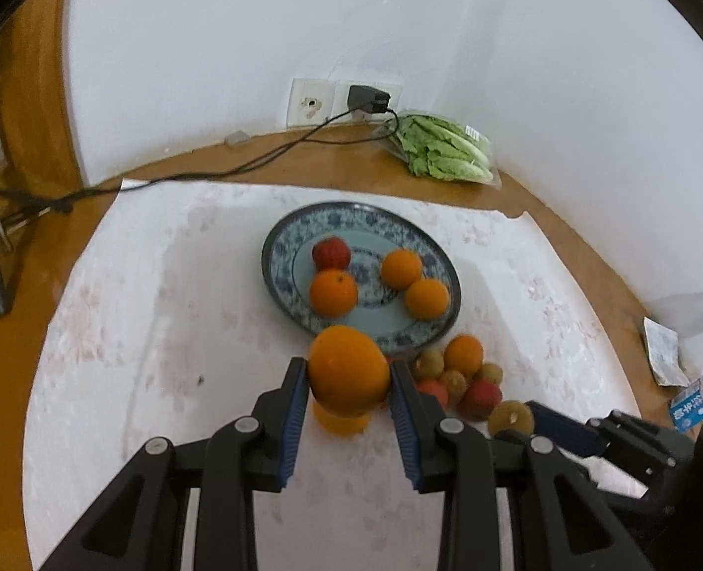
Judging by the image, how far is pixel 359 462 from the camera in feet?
0.556

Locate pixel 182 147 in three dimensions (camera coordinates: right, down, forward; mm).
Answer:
(-238, -197, 355)

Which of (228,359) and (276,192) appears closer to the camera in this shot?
(228,359)

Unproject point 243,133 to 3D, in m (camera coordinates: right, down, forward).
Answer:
(-0.163, -0.233, 0.405)

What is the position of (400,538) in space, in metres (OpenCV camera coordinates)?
(0.031, 0.156, 0.139)

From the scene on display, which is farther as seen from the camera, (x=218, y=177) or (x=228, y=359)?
(x=218, y=177)

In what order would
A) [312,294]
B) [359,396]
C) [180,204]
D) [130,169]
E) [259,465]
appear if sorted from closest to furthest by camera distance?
[259,465] → [359,396] → [312,294] → [180,204] → [130,169]

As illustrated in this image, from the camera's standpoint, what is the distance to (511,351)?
0.848ft

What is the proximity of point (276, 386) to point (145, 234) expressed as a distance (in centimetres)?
19.6

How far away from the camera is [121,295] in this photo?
19.6cm

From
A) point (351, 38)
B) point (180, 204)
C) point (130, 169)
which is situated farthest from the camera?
point (351, 38)

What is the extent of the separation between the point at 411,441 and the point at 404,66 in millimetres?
663

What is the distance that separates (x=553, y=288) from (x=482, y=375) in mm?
215

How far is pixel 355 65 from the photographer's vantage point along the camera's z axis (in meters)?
0.442

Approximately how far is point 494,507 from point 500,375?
0.194 meters

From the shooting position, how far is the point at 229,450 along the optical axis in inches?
2.64

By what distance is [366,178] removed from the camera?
15.94 inches

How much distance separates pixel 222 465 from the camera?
0.200 ft

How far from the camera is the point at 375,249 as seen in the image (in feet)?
0.966

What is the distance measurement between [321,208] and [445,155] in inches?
10.79

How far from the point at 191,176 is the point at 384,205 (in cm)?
24.0

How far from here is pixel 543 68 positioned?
0.423m
